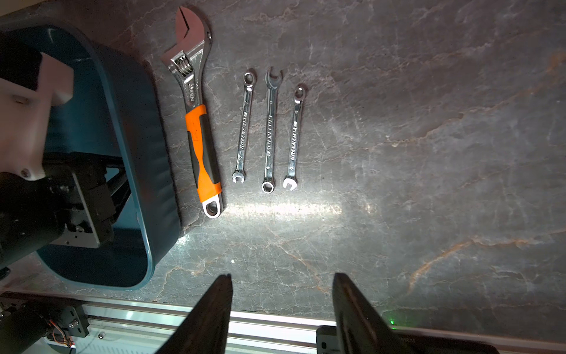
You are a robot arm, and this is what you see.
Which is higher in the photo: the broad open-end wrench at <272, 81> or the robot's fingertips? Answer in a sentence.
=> The broad open-end wrench at <272, 81> is higher in the photo.
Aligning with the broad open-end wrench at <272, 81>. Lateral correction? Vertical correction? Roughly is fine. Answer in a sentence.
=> It needs 9 millimetres to the left and 76 millimetres up.
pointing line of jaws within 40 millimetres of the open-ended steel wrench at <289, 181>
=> yes
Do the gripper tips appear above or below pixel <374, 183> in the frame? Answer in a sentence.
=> In the frame, the gripper tips are below pixel <374, 183>.
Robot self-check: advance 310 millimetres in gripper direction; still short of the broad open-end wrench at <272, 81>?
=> no
